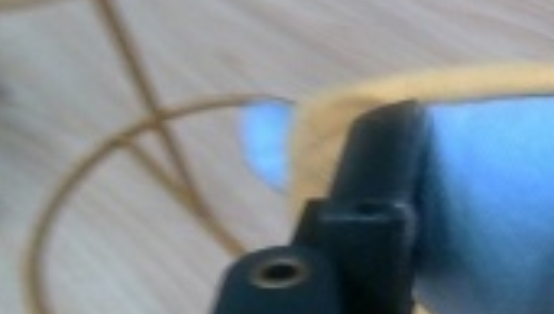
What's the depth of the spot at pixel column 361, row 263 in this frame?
7.6cm
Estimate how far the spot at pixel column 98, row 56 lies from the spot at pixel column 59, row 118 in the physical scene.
5.2cm
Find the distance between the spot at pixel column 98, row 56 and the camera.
45.4cm
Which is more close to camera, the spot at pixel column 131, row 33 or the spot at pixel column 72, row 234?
The spot at pixel column 72, row 234
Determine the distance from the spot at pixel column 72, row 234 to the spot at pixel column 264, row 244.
9.4cm
